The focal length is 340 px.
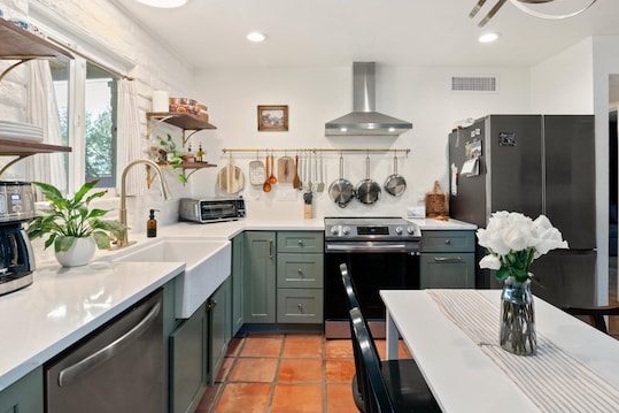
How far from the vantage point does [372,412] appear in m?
0.87

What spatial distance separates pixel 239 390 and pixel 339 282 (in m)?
1.06

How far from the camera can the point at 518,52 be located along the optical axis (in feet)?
9.47

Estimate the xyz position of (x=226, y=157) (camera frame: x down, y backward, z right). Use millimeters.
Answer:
(-499, -3390, -828)

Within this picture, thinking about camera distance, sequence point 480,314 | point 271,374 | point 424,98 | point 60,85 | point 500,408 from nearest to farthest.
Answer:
point 500,408, point 480,314, point 60,85, point 271,374, point 424,98

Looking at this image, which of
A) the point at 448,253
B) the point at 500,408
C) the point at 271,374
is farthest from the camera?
the point at 448,253

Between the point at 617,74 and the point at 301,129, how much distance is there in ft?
8.61

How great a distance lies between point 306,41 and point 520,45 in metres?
1.79

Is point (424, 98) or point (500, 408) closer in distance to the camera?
point (500, 408)

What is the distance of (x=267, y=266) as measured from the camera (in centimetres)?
278

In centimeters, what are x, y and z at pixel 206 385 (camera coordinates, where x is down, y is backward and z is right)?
(96, -186, -56)

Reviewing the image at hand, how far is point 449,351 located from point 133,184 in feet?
6.81

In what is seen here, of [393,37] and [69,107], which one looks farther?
[393,37]

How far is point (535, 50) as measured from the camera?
112 inches

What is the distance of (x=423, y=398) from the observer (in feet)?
4.05

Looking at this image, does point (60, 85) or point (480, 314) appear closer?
point (480, 314)

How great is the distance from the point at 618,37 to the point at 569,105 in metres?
0.56

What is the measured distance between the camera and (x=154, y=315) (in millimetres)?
1251

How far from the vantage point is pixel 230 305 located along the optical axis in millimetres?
2425

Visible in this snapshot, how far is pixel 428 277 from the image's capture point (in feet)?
8.94

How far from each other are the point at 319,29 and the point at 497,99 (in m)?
1.98

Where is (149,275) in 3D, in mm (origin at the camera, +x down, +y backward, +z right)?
(265, -1319, -615)

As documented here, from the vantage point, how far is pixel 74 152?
1.87m
